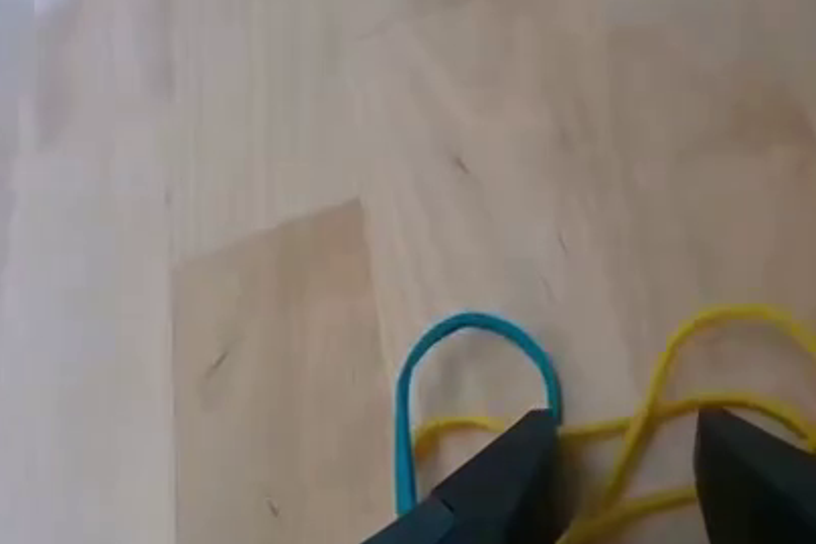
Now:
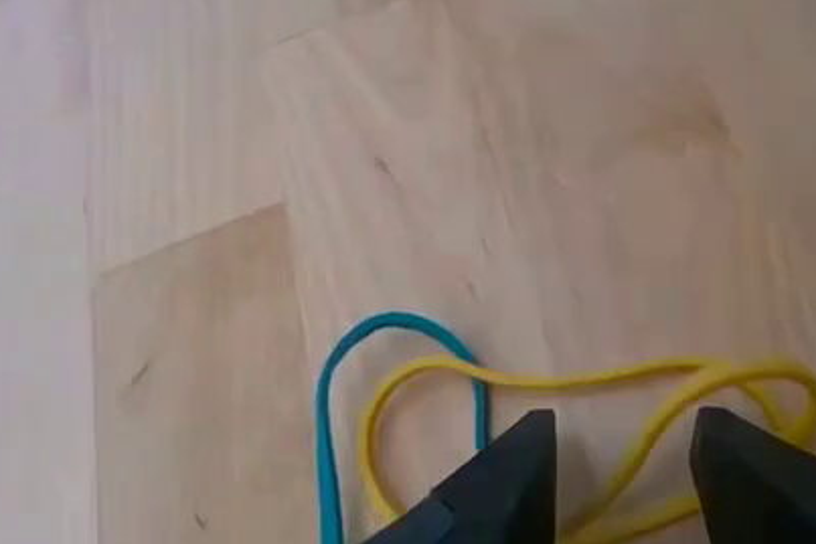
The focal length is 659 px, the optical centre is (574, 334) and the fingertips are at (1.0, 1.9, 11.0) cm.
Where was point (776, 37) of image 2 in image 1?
out of view
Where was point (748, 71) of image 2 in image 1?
out of view
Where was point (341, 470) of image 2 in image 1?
[418, 469]
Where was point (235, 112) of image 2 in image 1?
[312, 107]
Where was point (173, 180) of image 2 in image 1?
[250, 174]
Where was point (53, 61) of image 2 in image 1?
[135, 56]
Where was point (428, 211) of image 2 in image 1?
[505, 209]
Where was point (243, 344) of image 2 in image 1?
[320, 339]
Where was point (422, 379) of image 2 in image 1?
[501, 381]
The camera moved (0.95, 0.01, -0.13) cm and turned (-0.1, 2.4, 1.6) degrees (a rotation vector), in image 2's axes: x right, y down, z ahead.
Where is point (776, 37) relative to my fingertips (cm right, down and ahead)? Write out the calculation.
Match in image 1: out of view, so can't triangulate
Depth by eye ~ 13.0 cm
Right of the camera = (x - centre x) * depth / focal length = (776 - 574) * 13.0 / 659 = 4.0 cm
Down from the camera = (y - centre y) * depth / focal length = (37 - 334) * 13.0 / 659 = -5.9 cm
From the fingertips = (right, down, depth) - fingertips = (4.0, -5.9, 13.0) - (1.0, 1.9, 11.0) = (3.0, -7.8, 2.0) cm
Would closing now pinch that exact spot? no
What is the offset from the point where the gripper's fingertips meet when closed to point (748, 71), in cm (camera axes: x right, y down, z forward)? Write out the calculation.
Match in image 1: out of view, so can't triangulate
Depth by eye ~ 12.9 cm
Right of the camera = (x - centre x) * depth / focal length = (748 - 574) * 12.9 / 659 = 3.4 cm
Down from the camera = (y - centre y) * depth / focal length = (71 - 334) * 12.9 / 659 = -5.1 cm
From the fingertips = (right, down, depth) - fingertips = (3.4, -5.1, 12.9) - (1.0, 1.9, 11.0) = (2.4, -7.0, 1.9) cm
Would closing now pinch that exact spot? no
